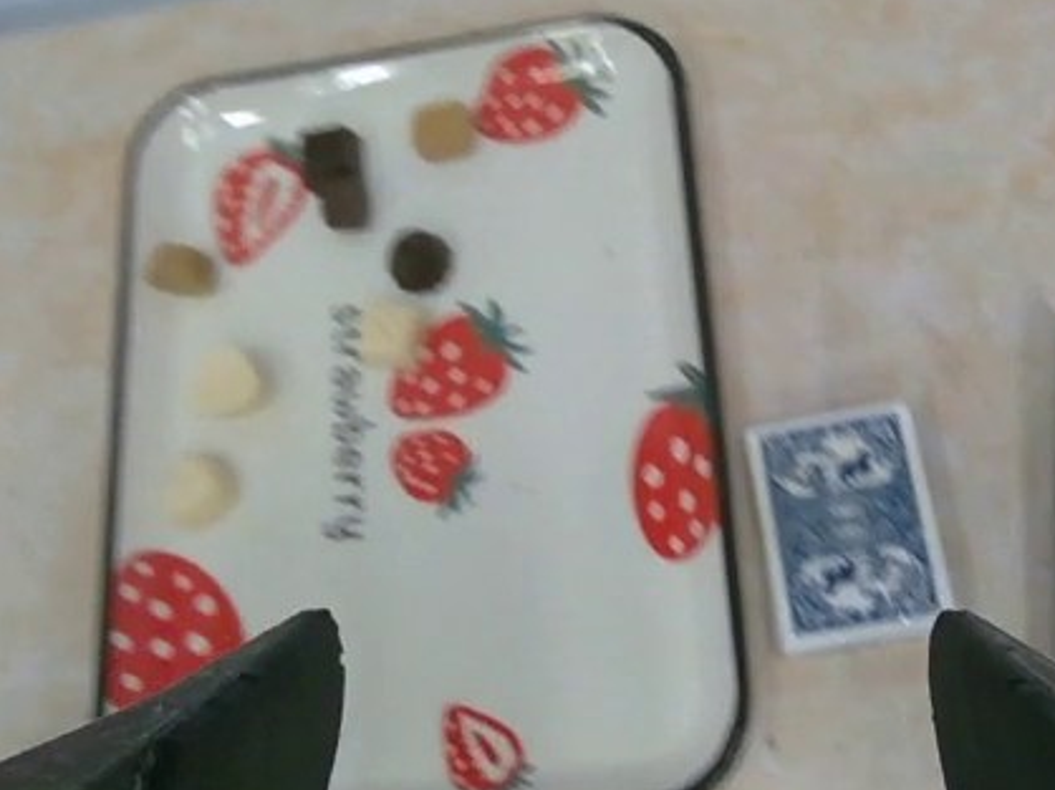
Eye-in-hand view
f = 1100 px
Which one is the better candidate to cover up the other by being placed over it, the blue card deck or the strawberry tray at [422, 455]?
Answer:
The strawberry tray.
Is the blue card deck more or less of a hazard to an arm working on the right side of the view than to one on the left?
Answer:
More.
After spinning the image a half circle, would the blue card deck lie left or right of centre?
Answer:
Left.
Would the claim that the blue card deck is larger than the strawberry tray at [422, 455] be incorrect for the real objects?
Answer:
Yes.
